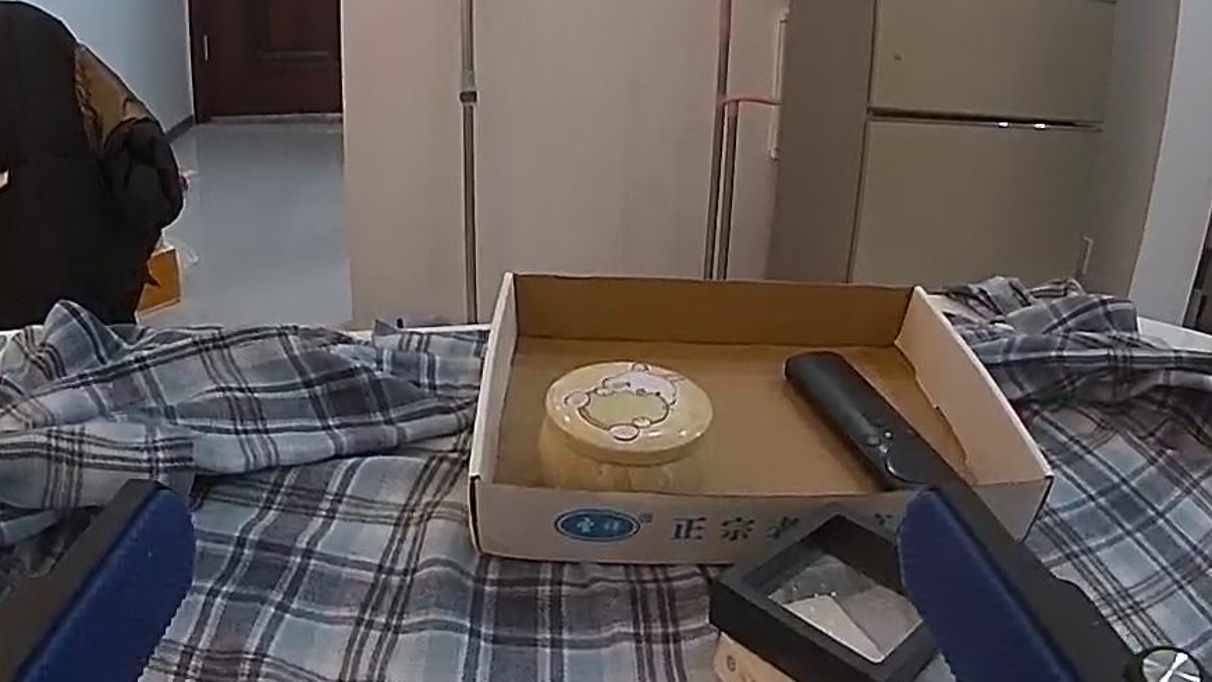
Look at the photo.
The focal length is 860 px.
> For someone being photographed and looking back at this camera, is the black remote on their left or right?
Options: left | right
left
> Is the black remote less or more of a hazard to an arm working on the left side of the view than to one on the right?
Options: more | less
less
